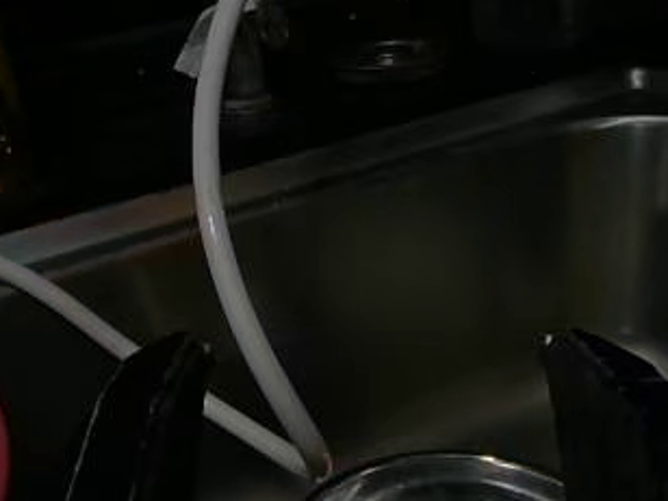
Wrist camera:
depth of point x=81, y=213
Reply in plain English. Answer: I'd estimate 0.428 meters.
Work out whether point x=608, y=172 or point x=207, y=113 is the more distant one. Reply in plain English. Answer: That's point x=608, y=172.
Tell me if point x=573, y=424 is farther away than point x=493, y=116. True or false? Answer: false
